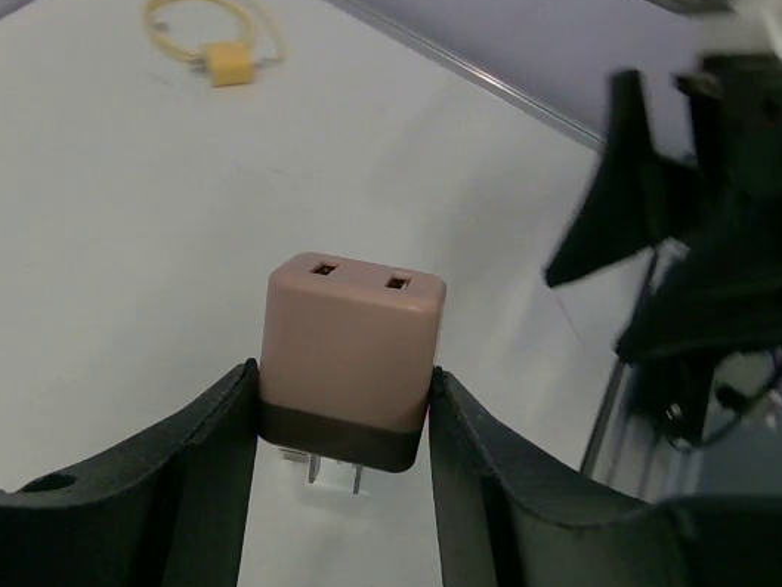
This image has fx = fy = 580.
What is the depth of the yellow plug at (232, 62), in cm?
59.2
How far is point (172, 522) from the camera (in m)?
0.079
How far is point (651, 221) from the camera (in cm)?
32.6
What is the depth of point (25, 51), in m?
0.565
